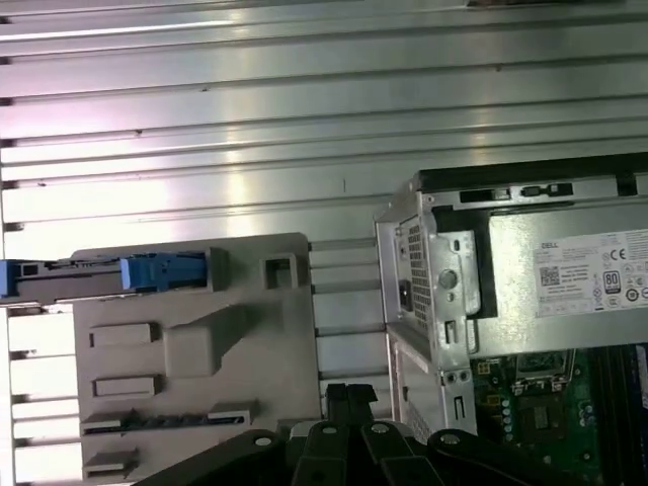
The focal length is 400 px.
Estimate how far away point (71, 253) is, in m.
0.375
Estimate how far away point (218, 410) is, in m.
0.345
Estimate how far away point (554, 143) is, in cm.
38.4
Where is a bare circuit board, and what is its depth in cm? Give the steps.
Location: (534, 397)
Opposite edges: (492, 426), (594, 415)
Apparent size = √((594 - 492)² + (426 - 415)²) = 103 px
Physical size ≈ 9.2 cm
Depth = focal length · physical size / apparent size = 400 · 9.2 / 103 = 35.7 cm
